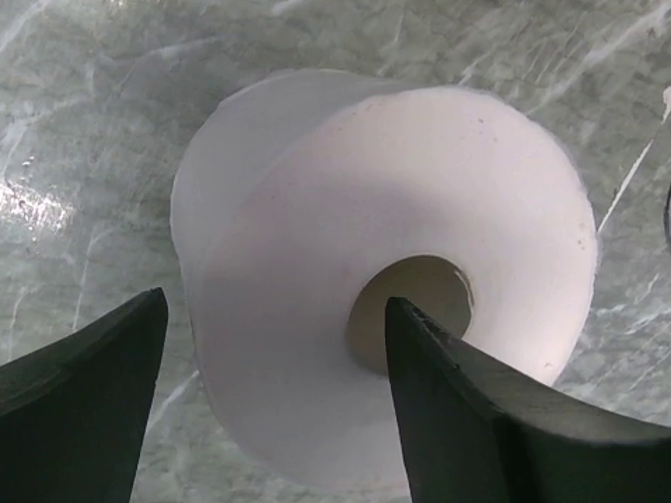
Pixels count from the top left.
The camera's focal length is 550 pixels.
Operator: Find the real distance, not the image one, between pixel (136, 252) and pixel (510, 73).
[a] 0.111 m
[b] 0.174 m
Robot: b
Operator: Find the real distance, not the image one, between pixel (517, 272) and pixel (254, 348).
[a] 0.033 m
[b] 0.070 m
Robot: b
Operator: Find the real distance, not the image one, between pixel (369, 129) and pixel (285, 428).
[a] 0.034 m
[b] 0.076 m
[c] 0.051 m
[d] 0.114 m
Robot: b
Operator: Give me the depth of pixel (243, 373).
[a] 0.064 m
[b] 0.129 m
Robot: b
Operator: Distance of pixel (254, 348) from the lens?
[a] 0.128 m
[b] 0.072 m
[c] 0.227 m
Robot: a
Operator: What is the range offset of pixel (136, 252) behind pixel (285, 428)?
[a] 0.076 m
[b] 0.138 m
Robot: a
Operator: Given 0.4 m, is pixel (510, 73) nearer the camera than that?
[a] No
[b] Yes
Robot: b
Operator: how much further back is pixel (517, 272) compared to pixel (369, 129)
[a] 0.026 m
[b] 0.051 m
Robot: a
